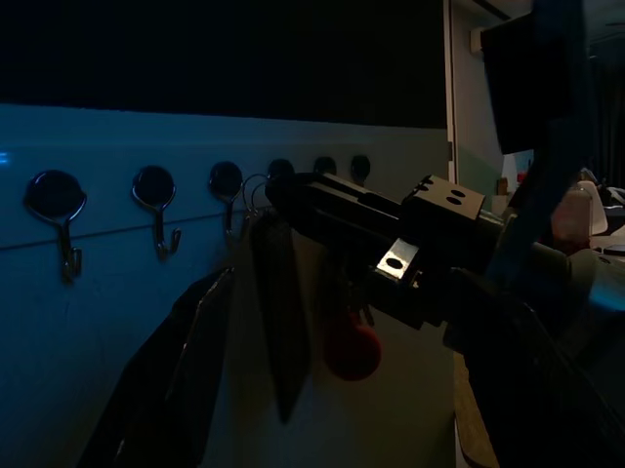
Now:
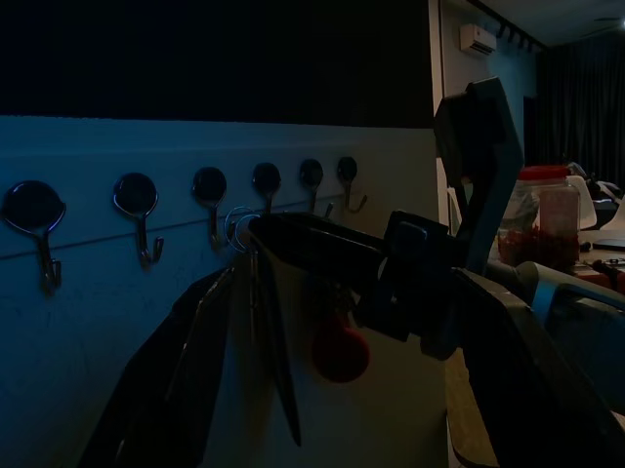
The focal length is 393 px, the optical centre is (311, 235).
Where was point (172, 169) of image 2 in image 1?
[189, 162]
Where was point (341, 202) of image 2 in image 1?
hidden
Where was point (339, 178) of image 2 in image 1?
[352, 177]
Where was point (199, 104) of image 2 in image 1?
[217, 99]
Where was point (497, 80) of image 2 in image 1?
moved
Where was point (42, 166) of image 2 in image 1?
[65, 156]
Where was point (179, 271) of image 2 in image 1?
[194, 264]
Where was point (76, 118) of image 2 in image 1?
[98, 110]
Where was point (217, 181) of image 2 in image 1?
[233, 176]
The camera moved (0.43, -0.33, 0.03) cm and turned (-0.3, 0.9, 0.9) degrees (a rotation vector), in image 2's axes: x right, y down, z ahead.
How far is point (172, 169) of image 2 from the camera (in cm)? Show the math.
In image 1: (189, 162)
Lens distortion: small
Without the rotation = (189, 162) rotated by (0.3, -0.9, -0.9) degrees = (181, 161)
Shift in x = 181 - 172 = 9 px, too small to triangulate
Depth: about 18.5 cm
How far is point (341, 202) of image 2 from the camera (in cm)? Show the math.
In image 1: hidden, so can't triangulate
Depth: about 29.2 cm
